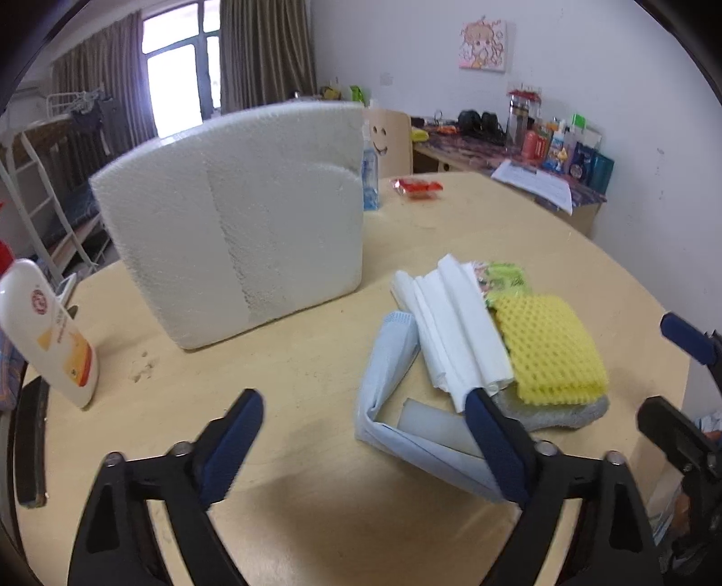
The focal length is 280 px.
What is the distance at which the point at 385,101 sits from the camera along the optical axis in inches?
62.00

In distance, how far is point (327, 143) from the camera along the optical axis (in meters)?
0.14

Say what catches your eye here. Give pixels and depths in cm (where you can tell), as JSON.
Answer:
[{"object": "round wooden table", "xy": [316, 519], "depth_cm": 11.9}, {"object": "white foam box", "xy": [234, 226], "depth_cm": 14.9}, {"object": "yellow foam net", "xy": [548, 347]}, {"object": "green packet", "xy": [503, 275], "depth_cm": 21.6}, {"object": "dark phone", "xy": [29, 446]}, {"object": "light blue face mask", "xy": [387, 360], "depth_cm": 15.4}]

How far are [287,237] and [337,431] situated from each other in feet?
0.42

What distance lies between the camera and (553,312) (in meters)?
0.16

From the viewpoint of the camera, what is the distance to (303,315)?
224mm

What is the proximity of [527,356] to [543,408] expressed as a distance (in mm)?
35

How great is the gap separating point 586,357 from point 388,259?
20.4 cm

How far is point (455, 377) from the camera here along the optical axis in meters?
0.16

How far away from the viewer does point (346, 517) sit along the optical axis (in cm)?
12.0

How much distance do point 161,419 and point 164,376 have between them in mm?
39

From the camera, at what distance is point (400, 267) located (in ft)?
0.88

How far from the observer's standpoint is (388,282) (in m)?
0.25

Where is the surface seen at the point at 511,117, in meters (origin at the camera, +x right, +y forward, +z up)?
(0.535, 0.706, 0.706)

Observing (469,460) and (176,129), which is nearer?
(469,460)

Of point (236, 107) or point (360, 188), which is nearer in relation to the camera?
point (360, 188)

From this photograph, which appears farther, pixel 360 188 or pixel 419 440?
pixel 360 188

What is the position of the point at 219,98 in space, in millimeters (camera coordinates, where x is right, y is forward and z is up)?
(-1684, 2182, 2516)
